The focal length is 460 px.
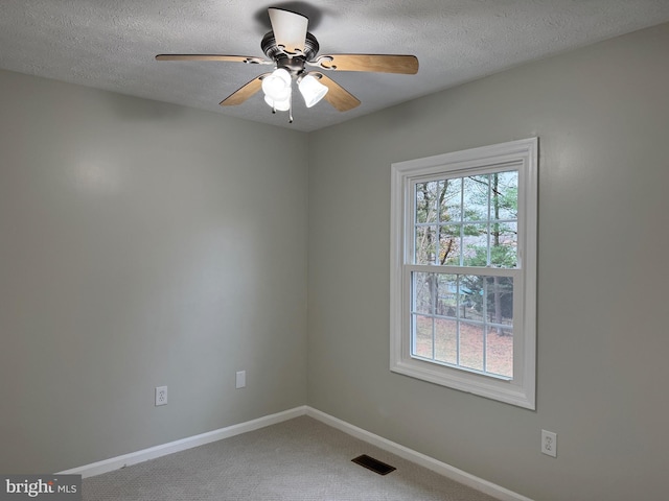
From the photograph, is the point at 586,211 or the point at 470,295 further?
the point at 470,295

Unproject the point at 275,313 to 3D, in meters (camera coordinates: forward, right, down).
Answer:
(3.75, -0.49, 0.52)

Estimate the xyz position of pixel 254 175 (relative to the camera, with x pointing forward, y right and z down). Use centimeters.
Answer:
(362, -63, -59)

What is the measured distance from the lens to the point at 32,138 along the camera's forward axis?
266 centimetres

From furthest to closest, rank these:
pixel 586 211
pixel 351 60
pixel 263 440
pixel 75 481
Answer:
1. pixel 263 440
2. pixel 75 481
3. pixel 586 211
4. pixel 351 60

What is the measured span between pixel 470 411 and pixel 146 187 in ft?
8.31

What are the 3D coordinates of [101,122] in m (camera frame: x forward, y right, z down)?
(2.90, -1.48, -0.81)

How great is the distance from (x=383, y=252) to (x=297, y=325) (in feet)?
3.60

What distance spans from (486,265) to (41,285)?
104 inches

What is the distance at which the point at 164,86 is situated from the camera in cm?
283

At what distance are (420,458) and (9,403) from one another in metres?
2.49

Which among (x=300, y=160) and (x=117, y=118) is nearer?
(x=117, y=118)

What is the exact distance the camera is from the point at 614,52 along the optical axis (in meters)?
2.17

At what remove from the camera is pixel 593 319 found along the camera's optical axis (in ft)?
7.31

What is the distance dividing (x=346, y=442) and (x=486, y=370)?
1258 mm

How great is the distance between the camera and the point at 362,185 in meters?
3.46

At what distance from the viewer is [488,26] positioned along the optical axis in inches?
80.6

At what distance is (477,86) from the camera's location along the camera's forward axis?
2719mm

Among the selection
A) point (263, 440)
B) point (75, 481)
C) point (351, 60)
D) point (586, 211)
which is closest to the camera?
point (351, 60)

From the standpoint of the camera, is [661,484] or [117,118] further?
[117,118]

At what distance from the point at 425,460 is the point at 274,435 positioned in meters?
1.16

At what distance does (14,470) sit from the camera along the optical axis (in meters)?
2.59

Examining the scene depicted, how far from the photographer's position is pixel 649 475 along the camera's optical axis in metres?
2.04
